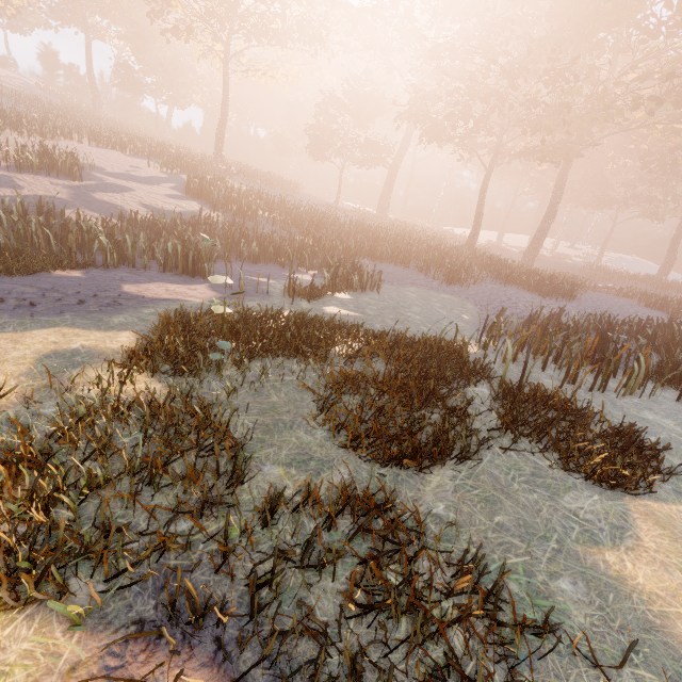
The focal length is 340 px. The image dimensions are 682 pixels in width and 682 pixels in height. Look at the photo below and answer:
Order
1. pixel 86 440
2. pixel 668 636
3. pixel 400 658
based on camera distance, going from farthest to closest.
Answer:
pixel 86 440 → pixel 668 636 → pixel 400 658

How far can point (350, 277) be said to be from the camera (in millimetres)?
15070

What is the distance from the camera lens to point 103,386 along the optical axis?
16.7 feet

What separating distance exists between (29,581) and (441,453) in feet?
13.8

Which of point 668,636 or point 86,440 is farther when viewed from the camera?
point 86,440

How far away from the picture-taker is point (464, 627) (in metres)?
2.72

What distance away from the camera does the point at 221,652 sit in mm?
2396

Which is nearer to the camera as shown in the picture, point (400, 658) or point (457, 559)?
point (400, 658)

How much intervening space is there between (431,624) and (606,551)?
2469 mm

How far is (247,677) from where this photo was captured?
7.51 ft

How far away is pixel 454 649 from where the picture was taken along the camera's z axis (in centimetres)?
257

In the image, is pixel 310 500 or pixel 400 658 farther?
pixel 310 500

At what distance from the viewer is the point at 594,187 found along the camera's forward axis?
5006 cm

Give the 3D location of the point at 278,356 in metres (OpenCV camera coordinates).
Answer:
(-1.26, 0.31, 6.88)

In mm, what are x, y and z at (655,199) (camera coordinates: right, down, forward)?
(43950, -19707, 47594)

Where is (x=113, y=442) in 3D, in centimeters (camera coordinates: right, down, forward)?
(-275, 123, 412)

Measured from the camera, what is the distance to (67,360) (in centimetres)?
551

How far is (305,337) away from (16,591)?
5.91 metres

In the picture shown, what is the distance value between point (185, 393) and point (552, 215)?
41580 mm

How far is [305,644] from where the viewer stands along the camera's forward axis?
2496 mm

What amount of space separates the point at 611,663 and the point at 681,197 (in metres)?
65.1

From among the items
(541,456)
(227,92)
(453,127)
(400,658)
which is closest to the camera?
(400,658)

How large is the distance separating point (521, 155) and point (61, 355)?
38736 mm
